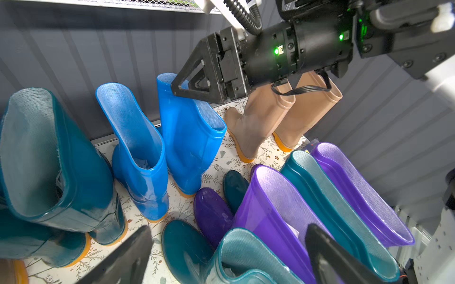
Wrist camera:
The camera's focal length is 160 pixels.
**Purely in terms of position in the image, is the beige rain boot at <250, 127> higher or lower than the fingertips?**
higher

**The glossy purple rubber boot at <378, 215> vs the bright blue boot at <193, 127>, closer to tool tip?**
bright blue boot

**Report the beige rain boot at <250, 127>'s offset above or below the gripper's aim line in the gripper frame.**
down 3.7 inches

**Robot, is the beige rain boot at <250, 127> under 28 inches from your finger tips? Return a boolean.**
true

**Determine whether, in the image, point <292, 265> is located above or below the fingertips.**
below

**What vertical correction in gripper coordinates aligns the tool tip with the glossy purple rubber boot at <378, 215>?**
down 3.7 inches

